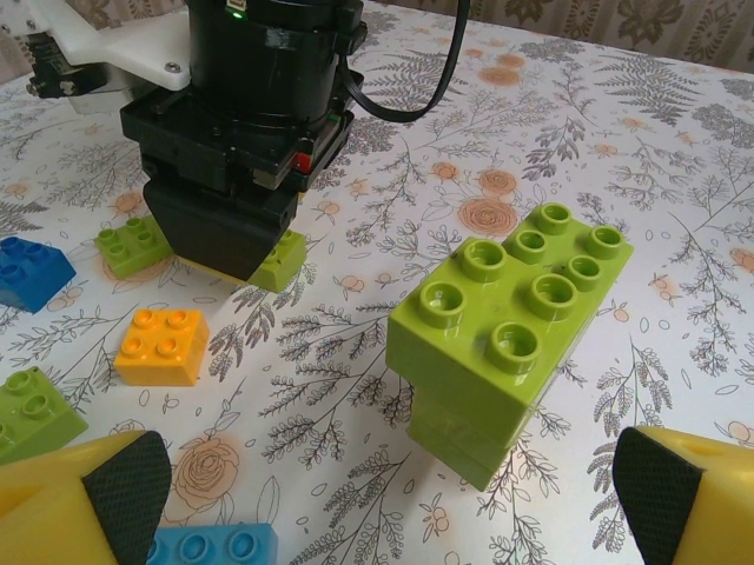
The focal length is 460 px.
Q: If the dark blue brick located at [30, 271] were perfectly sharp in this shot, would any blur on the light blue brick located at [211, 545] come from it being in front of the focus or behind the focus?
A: In front of the focus
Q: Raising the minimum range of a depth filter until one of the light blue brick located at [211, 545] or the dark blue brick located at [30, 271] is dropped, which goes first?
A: The light blue brick
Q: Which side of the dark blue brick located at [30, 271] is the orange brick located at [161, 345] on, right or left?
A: Right
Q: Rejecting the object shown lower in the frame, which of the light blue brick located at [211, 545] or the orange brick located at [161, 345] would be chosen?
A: The orange brick
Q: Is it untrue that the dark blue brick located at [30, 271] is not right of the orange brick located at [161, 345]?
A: No
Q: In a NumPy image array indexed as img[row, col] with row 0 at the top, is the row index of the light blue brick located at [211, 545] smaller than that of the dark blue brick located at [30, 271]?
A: No
